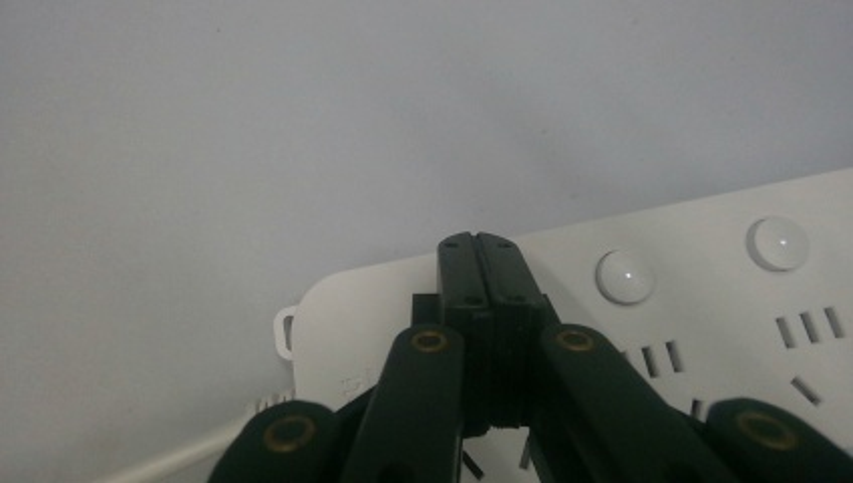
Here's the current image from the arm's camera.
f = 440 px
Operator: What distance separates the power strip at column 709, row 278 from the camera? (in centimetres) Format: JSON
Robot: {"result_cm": 11.3}
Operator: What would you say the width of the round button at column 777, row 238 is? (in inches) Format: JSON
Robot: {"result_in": 0.6}
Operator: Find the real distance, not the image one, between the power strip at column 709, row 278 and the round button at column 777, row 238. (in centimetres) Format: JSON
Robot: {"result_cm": 2.1}
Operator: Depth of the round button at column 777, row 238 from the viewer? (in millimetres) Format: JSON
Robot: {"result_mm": 113}
